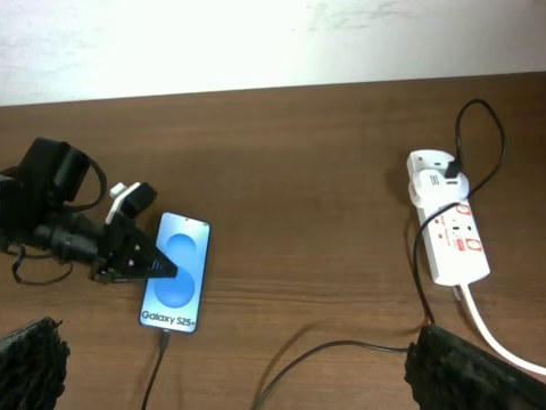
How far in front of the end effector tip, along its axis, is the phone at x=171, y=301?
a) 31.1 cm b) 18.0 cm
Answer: a
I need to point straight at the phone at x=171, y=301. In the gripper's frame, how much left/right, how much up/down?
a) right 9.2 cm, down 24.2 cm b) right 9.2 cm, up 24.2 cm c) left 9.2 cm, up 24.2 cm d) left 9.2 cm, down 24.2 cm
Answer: d
